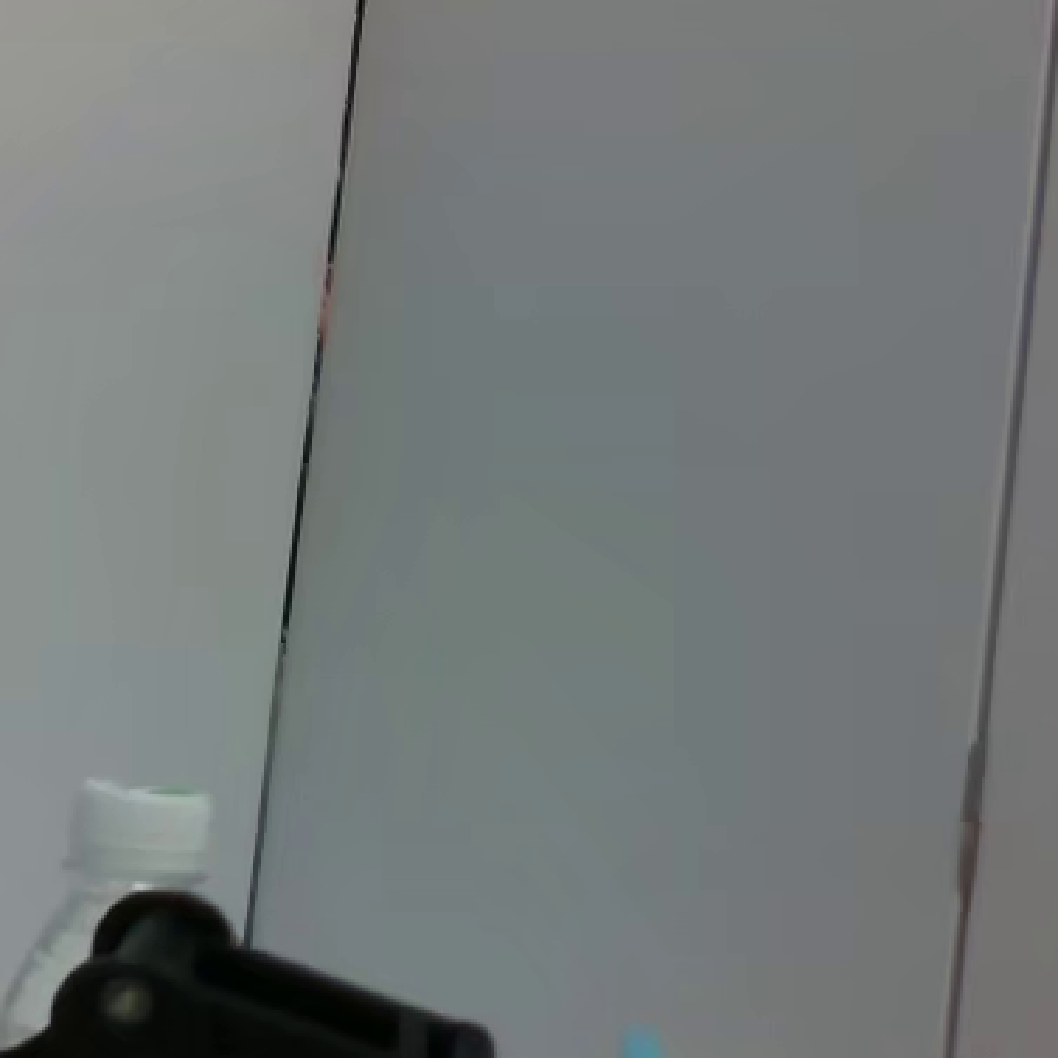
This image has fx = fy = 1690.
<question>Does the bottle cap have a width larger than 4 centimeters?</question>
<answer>No</answer>
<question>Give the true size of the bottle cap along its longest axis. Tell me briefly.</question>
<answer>It comes to about 2.9 centimeters.</answer>
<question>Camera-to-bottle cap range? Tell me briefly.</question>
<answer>Depth: 37.5 centimeters.</answer>
